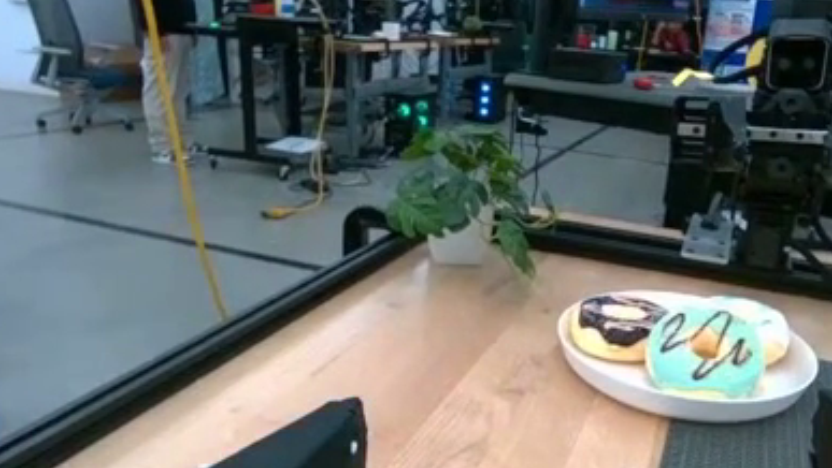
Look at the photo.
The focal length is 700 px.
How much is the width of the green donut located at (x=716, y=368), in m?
0.079 m
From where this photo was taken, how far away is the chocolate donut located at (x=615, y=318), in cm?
I'd say 54.0 cm.
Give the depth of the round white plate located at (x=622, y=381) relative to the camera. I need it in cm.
It's about 47.1 cm away.
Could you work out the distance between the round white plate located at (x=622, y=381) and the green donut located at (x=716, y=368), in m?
Somewhere around 0.066 m.
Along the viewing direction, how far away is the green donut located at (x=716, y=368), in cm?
Roughly 47.6 cm.
